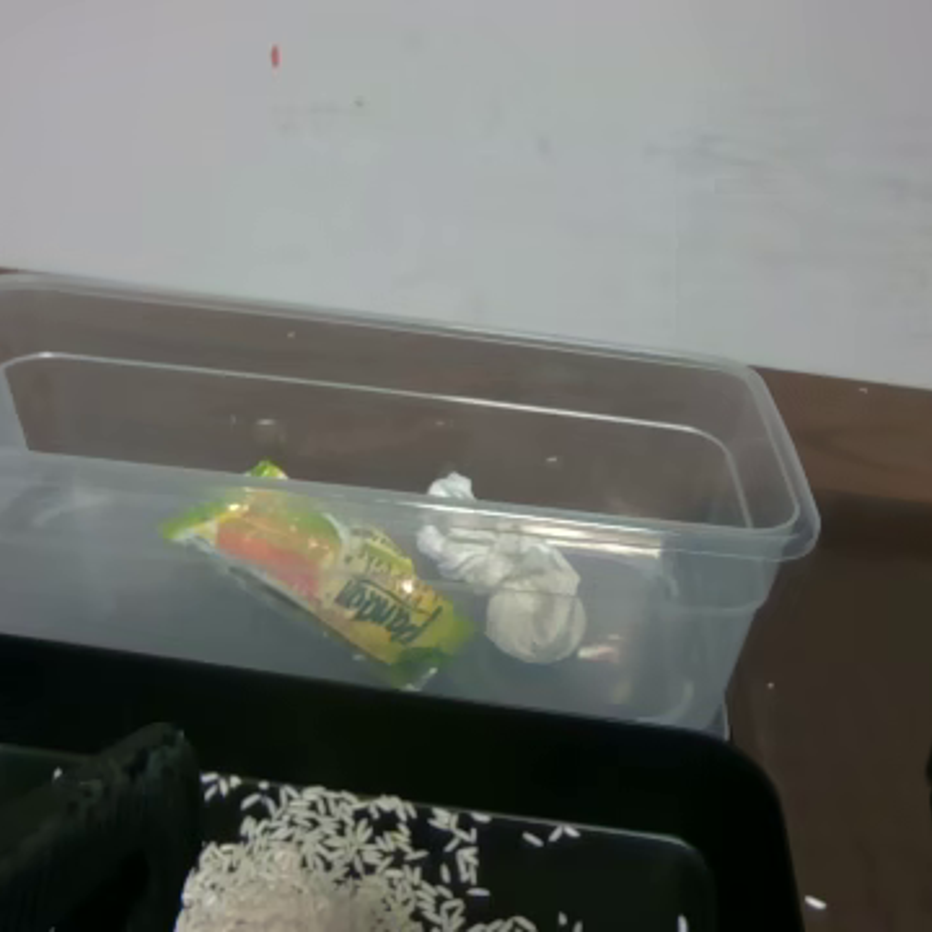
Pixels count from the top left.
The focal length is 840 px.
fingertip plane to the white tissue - 5.7 inches
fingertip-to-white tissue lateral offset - left: 0.7 inches
